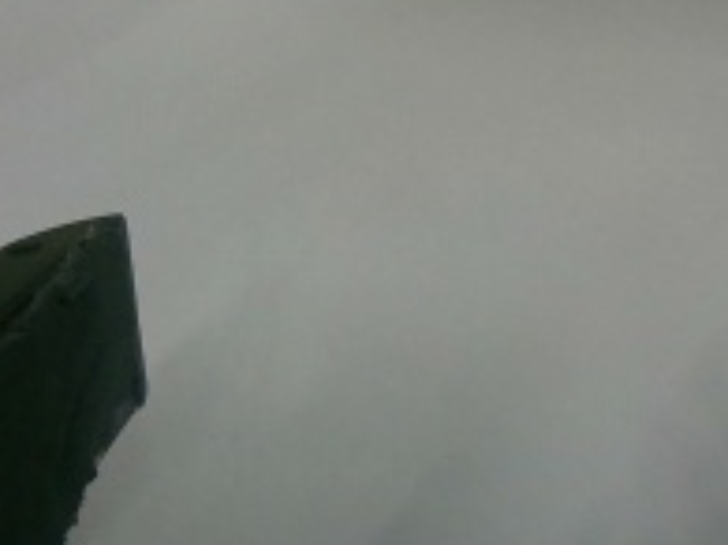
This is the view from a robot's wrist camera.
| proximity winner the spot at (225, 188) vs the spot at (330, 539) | spot at (330, 539) |
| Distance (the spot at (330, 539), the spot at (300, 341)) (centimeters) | 3.8 |
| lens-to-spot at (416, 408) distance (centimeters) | 14.9 |
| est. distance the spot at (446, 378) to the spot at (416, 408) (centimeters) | 0.8 |
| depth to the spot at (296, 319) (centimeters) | 16.2 |
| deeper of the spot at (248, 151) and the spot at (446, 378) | spot at (248, 151) |
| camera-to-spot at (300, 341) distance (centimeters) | 15.9 |
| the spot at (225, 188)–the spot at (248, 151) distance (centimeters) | 1.2 |
